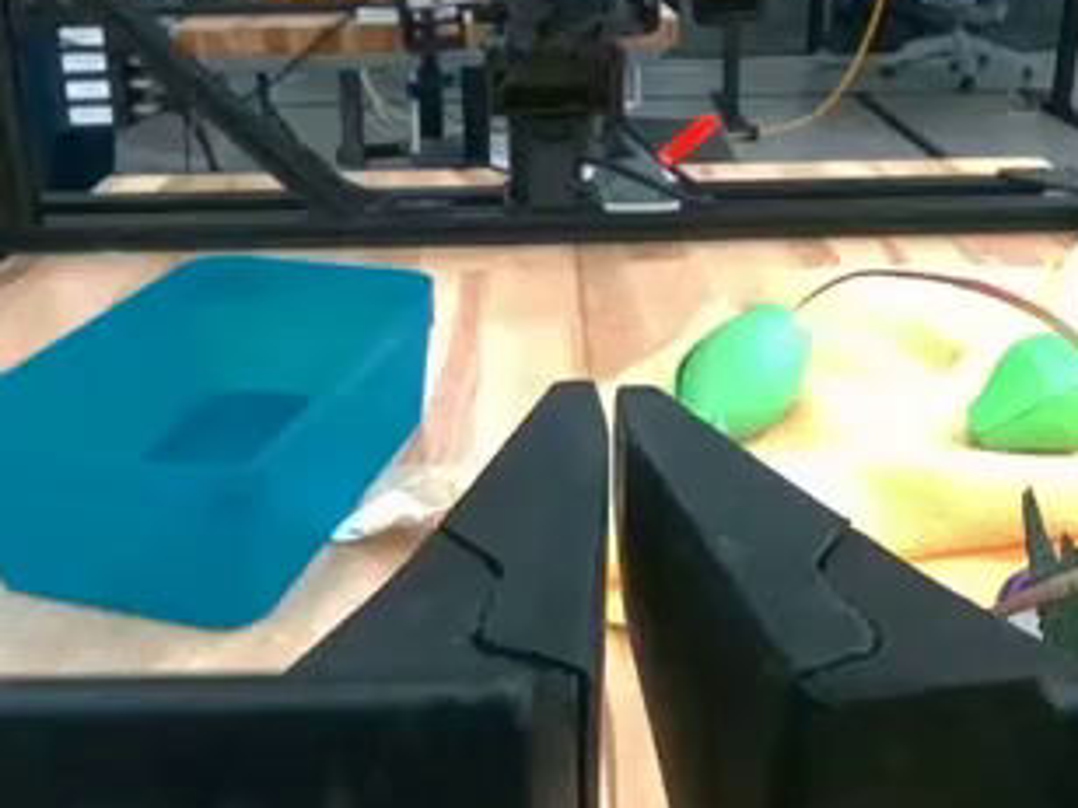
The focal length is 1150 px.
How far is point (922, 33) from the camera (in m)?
4.86
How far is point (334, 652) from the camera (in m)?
0.06
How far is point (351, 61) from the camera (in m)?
1.75
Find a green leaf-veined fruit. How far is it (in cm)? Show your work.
Pixel: (736, 383)
Opposite edges: (710, 332), (789, 411)
Span in pixels = sqrt((789 - 710)^2 + (411 - 332)^2) = 112 px
Actual span ≈ 4.8 cm
Depth = focal length * actual span / span in pixels = 1150 * 4.8 / 112 = 49.3 cm
